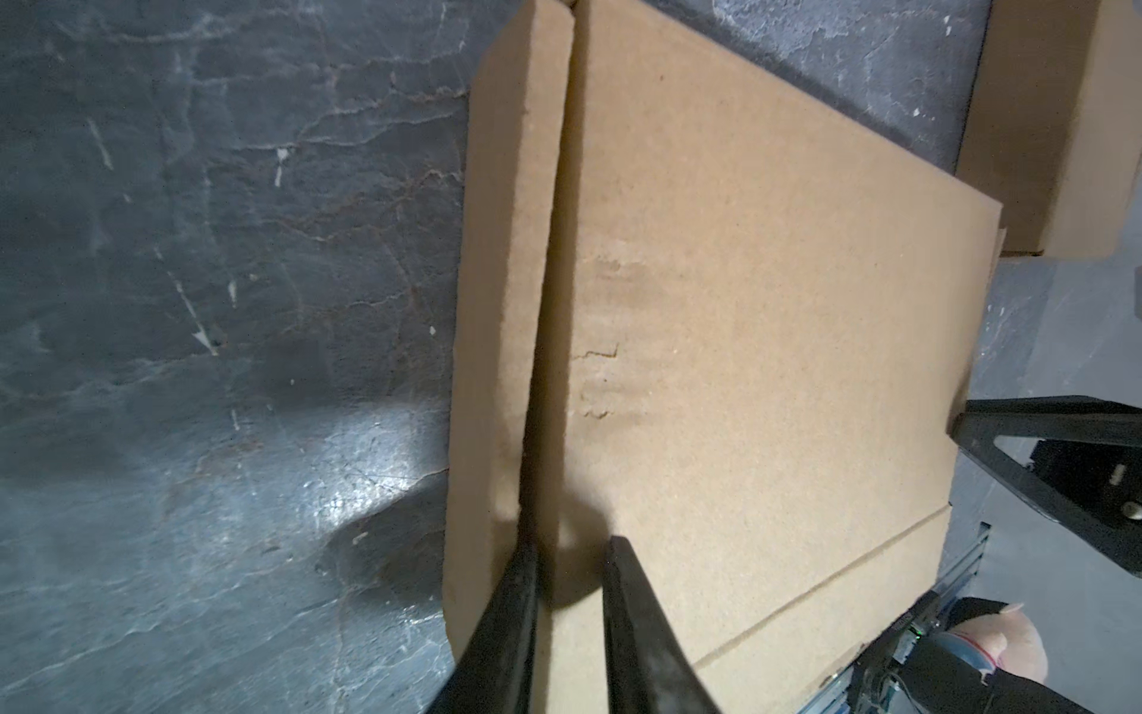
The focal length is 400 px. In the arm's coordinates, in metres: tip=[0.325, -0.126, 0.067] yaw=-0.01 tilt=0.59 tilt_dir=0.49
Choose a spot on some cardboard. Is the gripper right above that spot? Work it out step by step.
Cardboard: pixel (771, 261)
Where the gripper would land: (565, 568)
Error right in the image ≈ 0.068 m
Error up in the image ≈ 0.066 m
Image right, in the arm's axes = (cos(yaw), sin(yaw)) = (cos(-0.01), sin(-0.01)) = (1.000, -0.010)
Image up, in the arm's axes = (-sin(yaw), cos(yaw)) = (0.010, 1.000)
Move = error right · image right + error up · image up = 0.068 · (1.000, -0.010) + 0.066 · (0.010, 1.000) = (0.069, 0.065) m
Goal = tip + move = (0.325, -0.126) + (0.069, 0.065) = (0.394, -0.061) m
Length of the move = √(0.069² + 0.065²) = 0.095 m
Lined up (within 0.02 m)? 0.095 ≥ 0.02, so no
